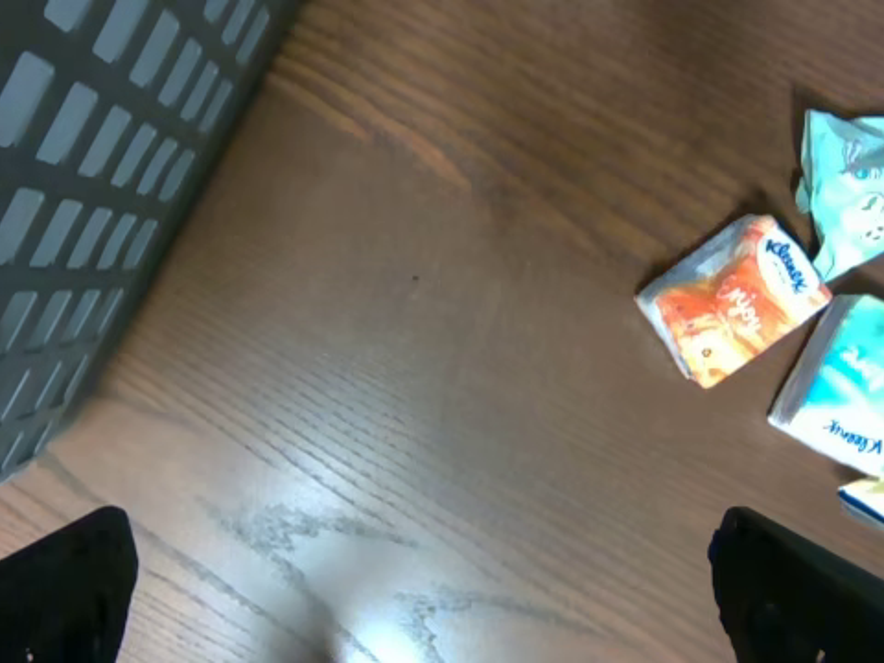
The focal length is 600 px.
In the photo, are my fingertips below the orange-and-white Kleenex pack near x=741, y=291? yes
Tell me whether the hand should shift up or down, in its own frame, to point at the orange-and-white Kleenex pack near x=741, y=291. down
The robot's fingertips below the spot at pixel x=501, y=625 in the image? no
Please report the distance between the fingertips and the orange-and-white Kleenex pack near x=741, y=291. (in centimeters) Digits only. 24.0
